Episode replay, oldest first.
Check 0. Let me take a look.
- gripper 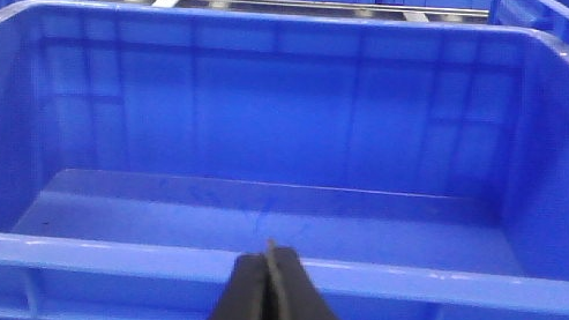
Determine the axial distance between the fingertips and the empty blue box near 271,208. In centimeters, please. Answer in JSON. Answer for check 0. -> {"result_cm": 34.4}
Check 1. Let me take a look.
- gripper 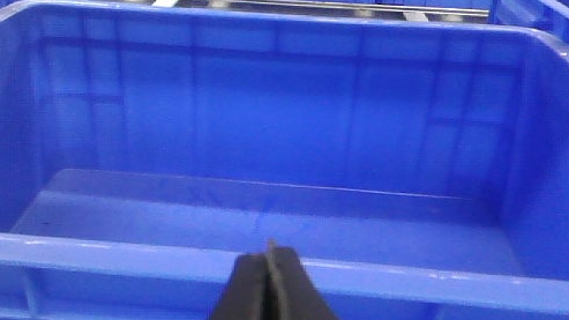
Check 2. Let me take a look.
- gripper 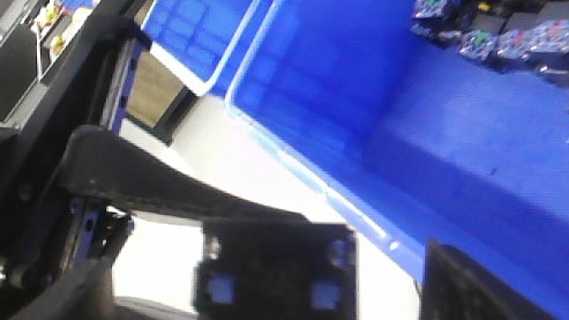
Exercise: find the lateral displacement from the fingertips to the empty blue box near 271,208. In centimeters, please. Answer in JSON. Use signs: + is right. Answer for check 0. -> {"right_cm": 0.8}
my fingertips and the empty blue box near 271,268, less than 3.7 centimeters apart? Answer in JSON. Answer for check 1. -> {"result": true}
